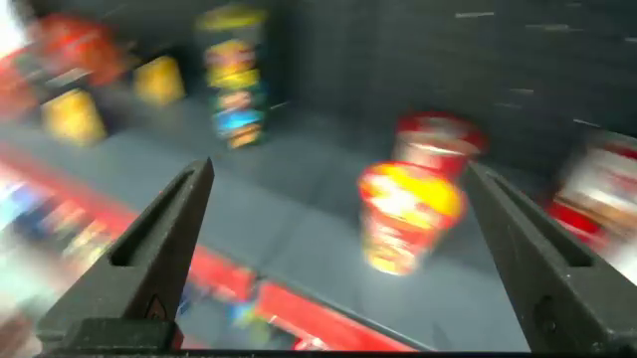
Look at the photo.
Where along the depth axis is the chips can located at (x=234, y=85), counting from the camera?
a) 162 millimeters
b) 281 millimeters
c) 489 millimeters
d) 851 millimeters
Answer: c
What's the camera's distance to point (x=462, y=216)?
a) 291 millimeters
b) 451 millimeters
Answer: b
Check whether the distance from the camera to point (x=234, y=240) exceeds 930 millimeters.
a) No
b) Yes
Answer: a
